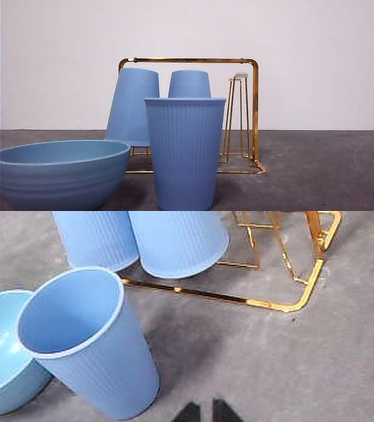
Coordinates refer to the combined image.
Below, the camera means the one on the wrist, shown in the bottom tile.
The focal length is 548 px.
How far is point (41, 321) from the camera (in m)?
0.404
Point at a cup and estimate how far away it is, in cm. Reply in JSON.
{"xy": [90, 343], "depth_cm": 35.6}
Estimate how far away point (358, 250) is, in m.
0.485
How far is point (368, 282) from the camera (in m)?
0.458
